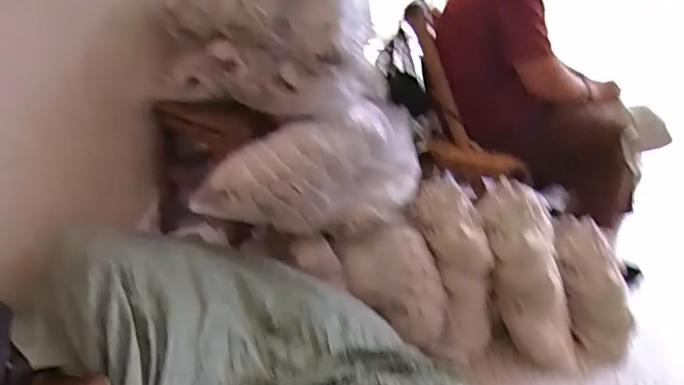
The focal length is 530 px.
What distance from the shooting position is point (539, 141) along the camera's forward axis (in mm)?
1608

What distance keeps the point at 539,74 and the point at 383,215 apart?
2.180 ft

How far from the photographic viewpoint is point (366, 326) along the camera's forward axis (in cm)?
100.5

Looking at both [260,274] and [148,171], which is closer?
[260,274]

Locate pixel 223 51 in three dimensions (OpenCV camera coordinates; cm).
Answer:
(-24.5, -29.1, 108.9)

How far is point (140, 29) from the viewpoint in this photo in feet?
3.525

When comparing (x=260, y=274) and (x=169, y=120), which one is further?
(x=169, y=120)

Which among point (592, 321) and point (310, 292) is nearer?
point (310, 292)

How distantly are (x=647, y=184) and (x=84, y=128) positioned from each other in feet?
6.435

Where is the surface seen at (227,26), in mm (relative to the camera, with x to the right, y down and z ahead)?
(-225, -325, 1034)

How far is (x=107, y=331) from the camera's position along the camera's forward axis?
77.3 centimetres

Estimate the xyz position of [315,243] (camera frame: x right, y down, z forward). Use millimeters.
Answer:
(-59, 115, 1178)

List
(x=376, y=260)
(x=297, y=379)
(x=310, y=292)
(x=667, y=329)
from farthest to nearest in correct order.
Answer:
(x=667, y=329)
(x=376, y=260)
(x=310, y=292)
(x=297, y=379)

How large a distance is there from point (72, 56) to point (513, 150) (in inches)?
48.98

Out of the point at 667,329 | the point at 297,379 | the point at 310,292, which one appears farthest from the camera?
the point at 667,329

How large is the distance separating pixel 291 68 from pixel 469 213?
0.547 meters

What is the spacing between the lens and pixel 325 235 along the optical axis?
45.61 inches

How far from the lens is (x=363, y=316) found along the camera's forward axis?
1011 mm

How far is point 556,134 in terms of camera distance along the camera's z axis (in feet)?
5.173

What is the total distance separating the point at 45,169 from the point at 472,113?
116.5cm

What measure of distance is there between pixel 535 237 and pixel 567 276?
0.224 metres

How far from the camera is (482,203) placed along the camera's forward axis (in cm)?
128.6

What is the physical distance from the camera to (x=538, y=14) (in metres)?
1.431
